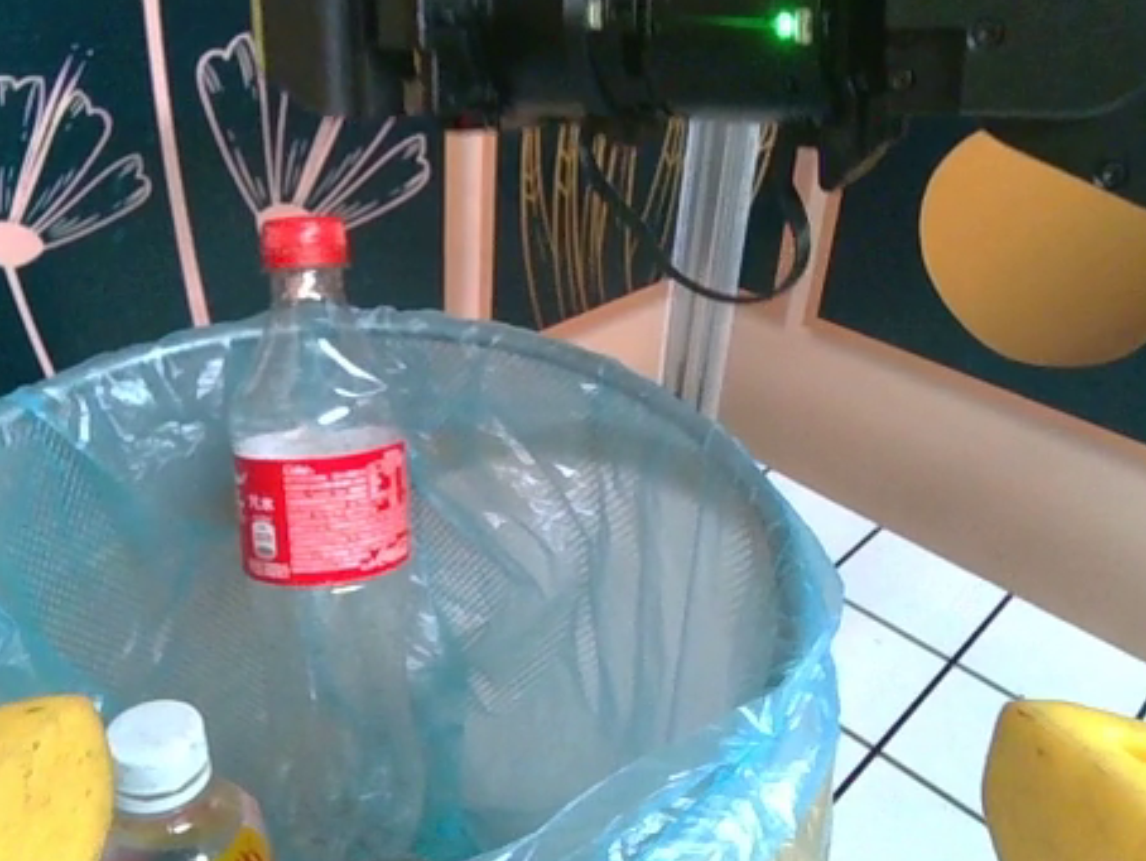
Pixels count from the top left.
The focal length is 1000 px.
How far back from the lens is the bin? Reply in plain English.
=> The distance from the camera to the bin is 37.3 cm.
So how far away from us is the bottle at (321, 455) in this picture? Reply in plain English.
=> Measured from the camera, the bottle at (321, 455) is 34.9 cm away.
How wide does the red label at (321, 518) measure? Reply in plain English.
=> From the image, the width of the red label at (321, 518) is estimated at 5.9 cm.
